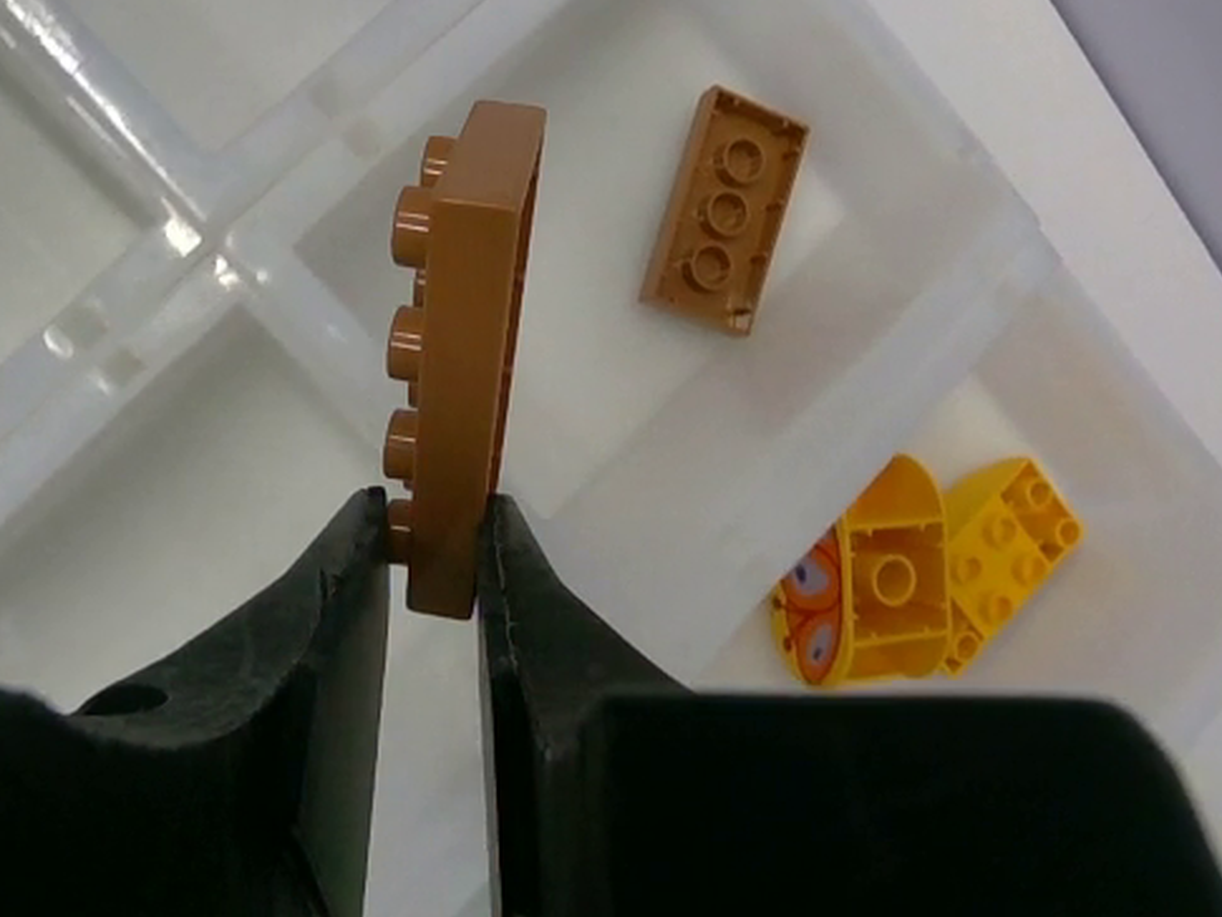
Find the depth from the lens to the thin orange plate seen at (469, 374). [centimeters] The estimated depth of the thin orange plate seen at (469, 374) from the camera is 11.8 cm.
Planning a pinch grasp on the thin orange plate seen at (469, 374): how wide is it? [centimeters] The estimated width of the thin orange plate seen at (469, 374) is 1.5 cm.
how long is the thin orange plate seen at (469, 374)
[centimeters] Measured along its longest side, the thin orange plate seen at (469, 374) is about 7.0 cm.
